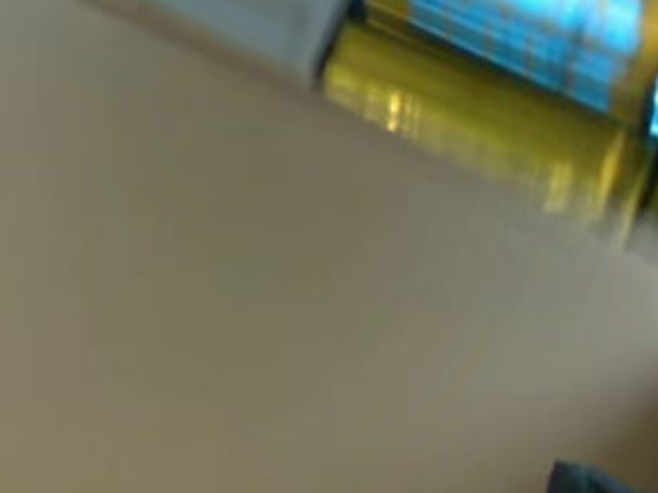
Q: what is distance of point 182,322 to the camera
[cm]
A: 79.1
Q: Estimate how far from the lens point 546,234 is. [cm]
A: 85.9
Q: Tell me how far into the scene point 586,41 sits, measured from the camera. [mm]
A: 2610
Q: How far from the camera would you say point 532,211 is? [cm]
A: 85.8
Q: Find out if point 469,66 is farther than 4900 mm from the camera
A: no
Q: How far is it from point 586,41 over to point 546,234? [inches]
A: 77.7
